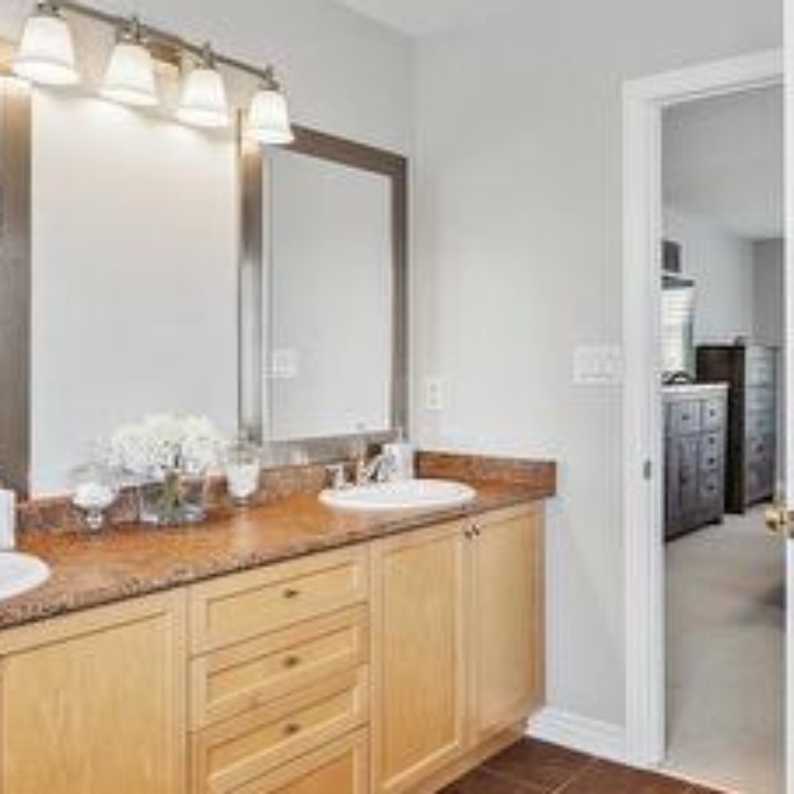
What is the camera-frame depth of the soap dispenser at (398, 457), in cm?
290.2
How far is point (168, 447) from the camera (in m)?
2.148
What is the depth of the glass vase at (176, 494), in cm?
220.6
